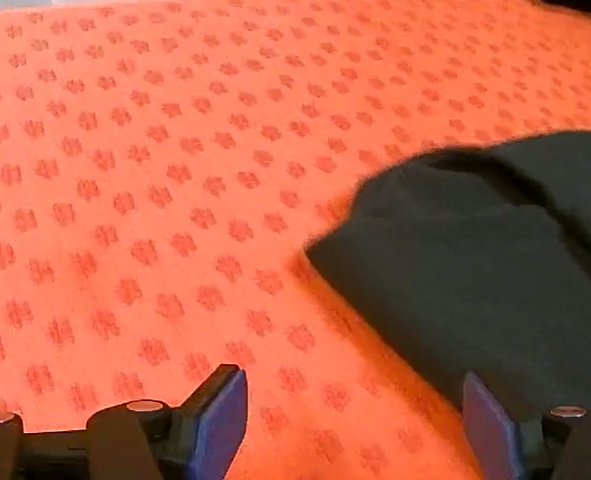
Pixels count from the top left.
Of the two, the spot at (460, 80) and the spot at (81, 325), the one nearest the camera is the spot at (81, 325).
The spot at (550, 364) lies at roughly 0.265 m from the camera.
Of the spot at (446, 393) and the spot at (15, 126), the one sitting further away is the spot at (15, 126).
The actual distance between the spot at (15, 126) and the spot at (464, 345) is close to 0.228 m.
The depth at the spot at (464, 345) is 0.256 m.
The spot at (37, 337) is at a depth of 0.238 m.
As the crow flies, the spot at (81, 325) to the spot at (550, 364) is 0.188 m.
